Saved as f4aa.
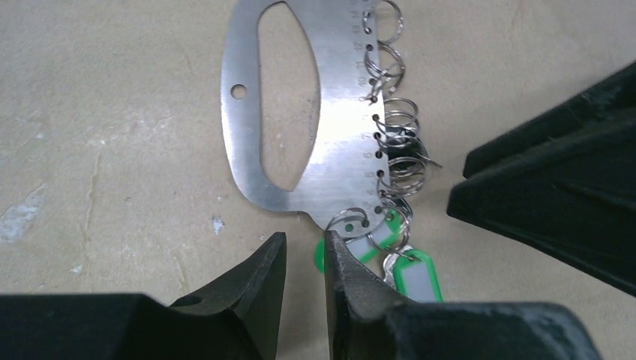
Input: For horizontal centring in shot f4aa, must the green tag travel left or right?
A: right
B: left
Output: B
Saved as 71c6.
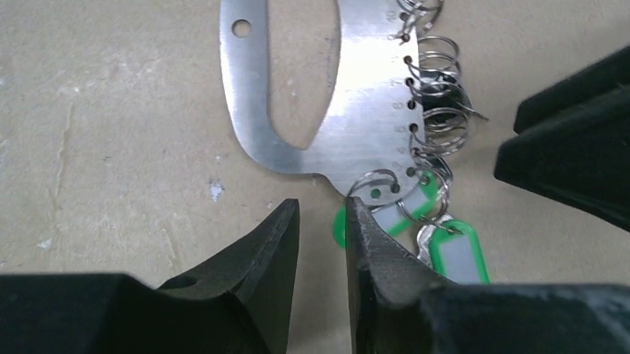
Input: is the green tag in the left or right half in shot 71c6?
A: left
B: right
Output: B
